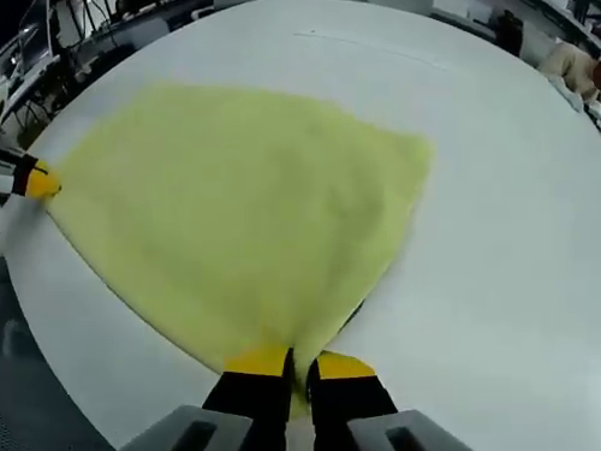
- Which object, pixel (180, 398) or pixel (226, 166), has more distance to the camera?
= pixel (226, 166)
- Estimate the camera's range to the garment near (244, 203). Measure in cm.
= 16.1
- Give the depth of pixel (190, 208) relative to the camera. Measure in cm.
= 16.1
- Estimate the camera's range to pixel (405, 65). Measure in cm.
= 29.3
